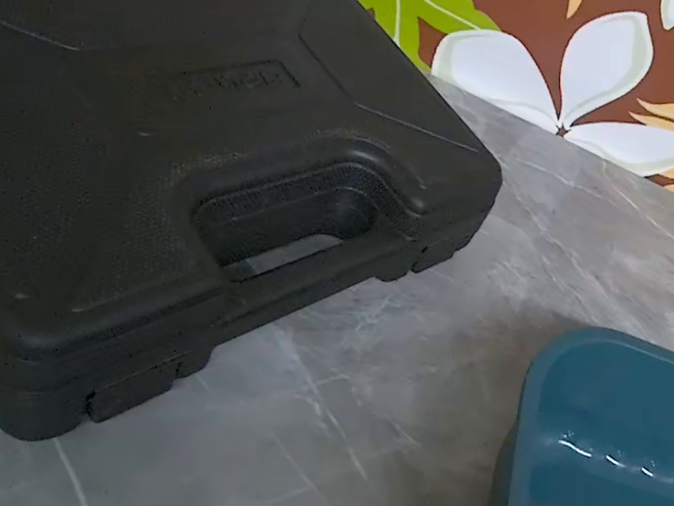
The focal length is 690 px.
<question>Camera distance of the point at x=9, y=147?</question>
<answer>29.8 centimetres</answer>
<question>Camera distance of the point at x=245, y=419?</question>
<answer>32.5 centimetres</answer>
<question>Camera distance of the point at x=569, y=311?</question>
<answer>40.8 centimetres</answer>
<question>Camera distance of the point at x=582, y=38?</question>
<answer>49.1 centimetres</answer>
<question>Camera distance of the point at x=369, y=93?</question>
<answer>37.4 centimetres</answer>
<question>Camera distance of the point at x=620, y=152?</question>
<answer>54.3 centimetres</answer>
